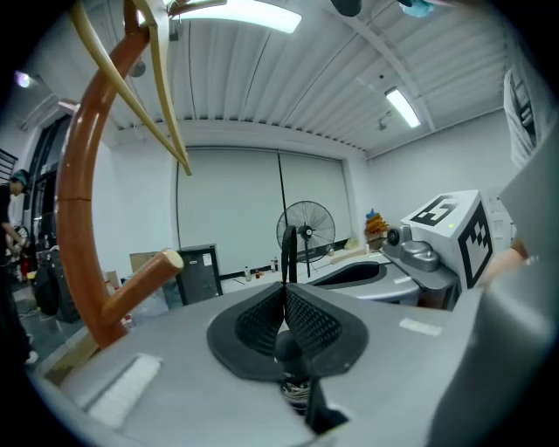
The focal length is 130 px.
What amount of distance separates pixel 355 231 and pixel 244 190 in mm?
2608

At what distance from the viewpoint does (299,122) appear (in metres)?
1.998

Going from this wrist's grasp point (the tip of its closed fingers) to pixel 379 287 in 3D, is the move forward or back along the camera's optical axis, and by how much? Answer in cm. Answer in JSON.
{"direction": "back", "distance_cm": 2.6}

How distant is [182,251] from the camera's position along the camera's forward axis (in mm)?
926

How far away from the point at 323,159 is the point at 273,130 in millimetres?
1333

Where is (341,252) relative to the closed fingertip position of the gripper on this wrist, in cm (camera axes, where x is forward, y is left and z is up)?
(249.2, -123.8, -62.6)

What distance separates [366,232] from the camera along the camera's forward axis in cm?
286.2

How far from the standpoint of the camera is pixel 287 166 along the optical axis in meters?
2.372

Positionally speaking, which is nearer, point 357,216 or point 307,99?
point 307,99

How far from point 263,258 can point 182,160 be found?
2.022m

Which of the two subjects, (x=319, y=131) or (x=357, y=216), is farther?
(x=357, y=216)

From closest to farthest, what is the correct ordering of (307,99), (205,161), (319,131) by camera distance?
(307,99), (205,161), (319,131)

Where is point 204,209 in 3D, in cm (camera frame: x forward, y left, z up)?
(175.7, 113.9, 16.9)

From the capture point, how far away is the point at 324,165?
9.056 feet

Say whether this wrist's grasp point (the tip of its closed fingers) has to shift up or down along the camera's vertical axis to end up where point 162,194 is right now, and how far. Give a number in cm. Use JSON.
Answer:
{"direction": "up", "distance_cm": 40.4}

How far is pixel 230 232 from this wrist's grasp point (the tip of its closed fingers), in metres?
1.947

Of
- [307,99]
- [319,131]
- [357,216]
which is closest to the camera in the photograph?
[307,99]

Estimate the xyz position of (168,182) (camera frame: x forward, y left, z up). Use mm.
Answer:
(1404, 1539, 508)

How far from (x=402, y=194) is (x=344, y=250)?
6.802ft

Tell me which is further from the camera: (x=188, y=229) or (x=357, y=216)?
(x=357, y=216)

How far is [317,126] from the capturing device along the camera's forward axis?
6.955 feet

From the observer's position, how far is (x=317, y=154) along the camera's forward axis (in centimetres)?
262.0

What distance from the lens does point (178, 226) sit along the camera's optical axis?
1585 mm

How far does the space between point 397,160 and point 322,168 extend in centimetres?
206.2

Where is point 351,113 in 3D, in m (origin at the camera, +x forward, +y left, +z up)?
(1.732, -1.177, 1.851)

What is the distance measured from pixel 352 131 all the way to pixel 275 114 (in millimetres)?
1663

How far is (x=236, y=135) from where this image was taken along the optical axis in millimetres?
1774
